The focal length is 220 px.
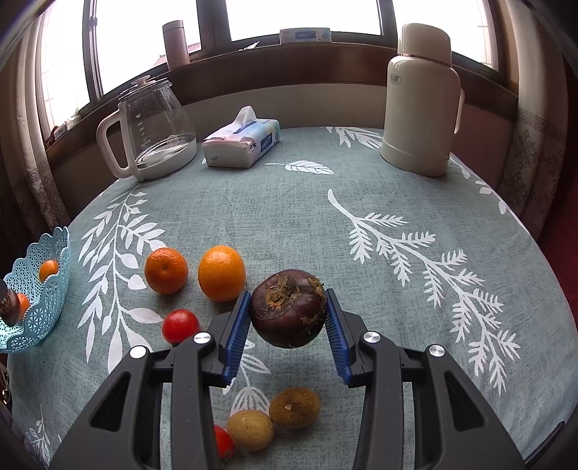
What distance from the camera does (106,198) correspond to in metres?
0.332

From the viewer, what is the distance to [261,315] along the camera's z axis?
0.103 meters

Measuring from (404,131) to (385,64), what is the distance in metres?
0.320

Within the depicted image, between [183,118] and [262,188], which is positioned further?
[183,118]

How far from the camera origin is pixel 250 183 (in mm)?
290

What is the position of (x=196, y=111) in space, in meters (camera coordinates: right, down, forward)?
(-0.247, -0.347, 0.501)

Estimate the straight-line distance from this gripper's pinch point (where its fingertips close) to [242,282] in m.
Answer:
0.049

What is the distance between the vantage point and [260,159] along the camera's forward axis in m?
0.360

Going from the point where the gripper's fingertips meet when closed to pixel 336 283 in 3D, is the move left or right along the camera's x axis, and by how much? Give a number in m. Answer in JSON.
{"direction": "right", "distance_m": 0.038}

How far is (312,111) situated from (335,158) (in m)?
0.260

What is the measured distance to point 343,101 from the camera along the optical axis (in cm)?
47.9

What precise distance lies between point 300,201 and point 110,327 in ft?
0.802

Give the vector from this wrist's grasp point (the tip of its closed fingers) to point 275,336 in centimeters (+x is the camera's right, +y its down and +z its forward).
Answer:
(-0.6, 0.9, -3.3)

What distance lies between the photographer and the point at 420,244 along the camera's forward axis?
0.619 ft

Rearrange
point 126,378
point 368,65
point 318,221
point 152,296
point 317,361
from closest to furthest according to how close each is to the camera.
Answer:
point 126,378
point 317,361
point 152,296
point 318,221
point 368,65

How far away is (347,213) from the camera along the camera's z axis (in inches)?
9.00

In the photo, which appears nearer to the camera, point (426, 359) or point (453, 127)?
point (426, 359)

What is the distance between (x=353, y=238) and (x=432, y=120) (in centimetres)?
23.1

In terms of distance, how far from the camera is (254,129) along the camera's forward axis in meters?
0.346

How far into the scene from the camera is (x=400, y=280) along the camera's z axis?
16.5 centimetres

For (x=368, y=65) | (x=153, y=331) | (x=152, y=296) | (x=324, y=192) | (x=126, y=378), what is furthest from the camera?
(x=368, y=65)

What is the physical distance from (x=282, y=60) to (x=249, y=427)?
63.0 centimetres

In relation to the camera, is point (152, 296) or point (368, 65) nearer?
point (152, 296)

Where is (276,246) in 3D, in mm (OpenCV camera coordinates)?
(-10, 7, 207)

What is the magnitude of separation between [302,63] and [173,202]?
0.451 meters

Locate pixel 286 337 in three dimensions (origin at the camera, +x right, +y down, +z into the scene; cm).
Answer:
(0.0, 4.5, 9.5)

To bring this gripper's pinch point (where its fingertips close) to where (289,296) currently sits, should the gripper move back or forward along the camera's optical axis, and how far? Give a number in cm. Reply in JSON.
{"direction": "back", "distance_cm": 2.6}
